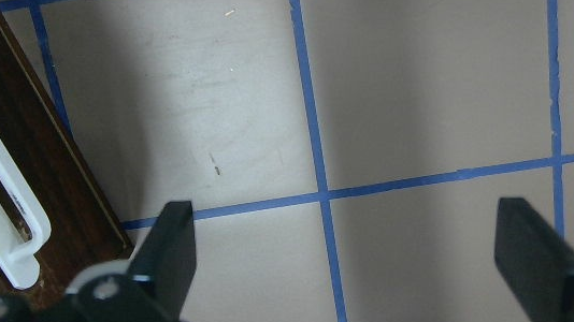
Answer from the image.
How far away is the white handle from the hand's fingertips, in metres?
0.283

